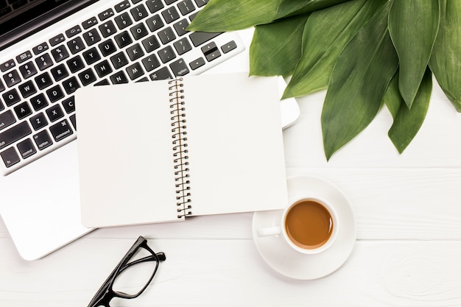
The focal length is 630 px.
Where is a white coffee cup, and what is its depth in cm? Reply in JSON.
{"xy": [306, 225], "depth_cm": 66.9}
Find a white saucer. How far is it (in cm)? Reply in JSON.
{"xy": [297, 258], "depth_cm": 66.9}
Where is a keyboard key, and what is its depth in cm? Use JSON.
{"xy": [202, 37], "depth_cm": 66.0}
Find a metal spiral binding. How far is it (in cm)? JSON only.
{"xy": [180, 147], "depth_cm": 65.2}
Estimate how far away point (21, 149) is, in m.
0.646
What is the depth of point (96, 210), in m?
0.645
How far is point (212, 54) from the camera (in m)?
0.660
